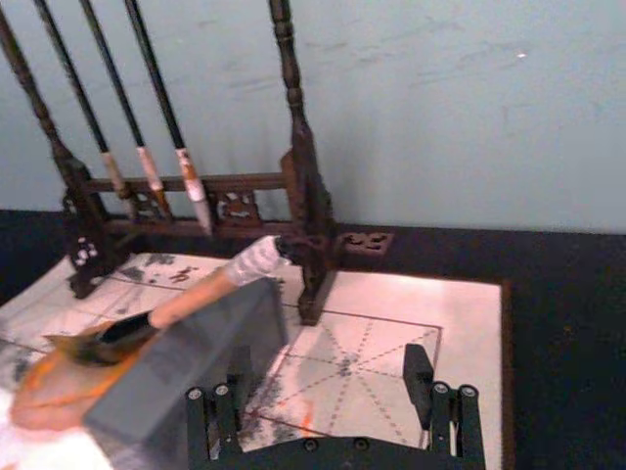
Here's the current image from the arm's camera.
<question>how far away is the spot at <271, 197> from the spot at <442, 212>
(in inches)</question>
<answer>Roughly 7.5 inches</answer>
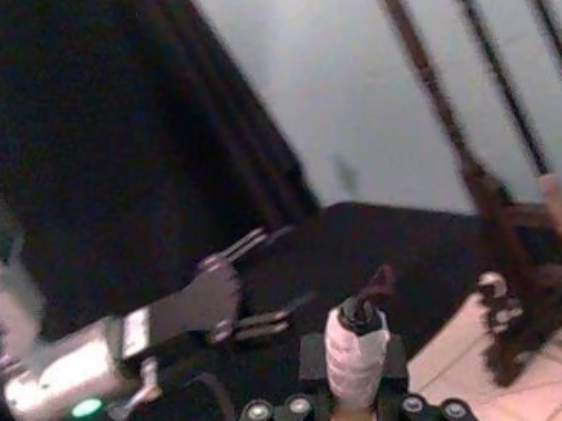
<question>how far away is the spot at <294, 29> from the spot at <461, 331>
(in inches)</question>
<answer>Roughly 17.5 inches</answer>
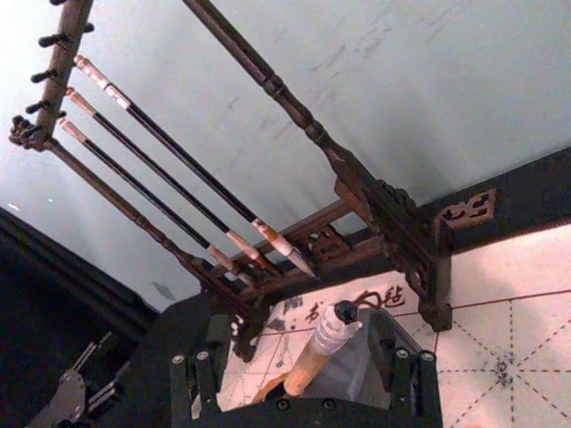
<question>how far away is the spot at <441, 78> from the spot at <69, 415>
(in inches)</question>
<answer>Roughly 19.7 inches</answer>
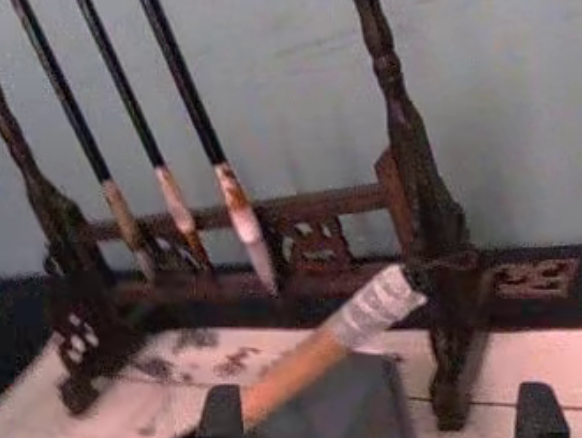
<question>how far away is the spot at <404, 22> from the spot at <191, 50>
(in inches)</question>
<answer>Roughly 6.4 inches</answer>
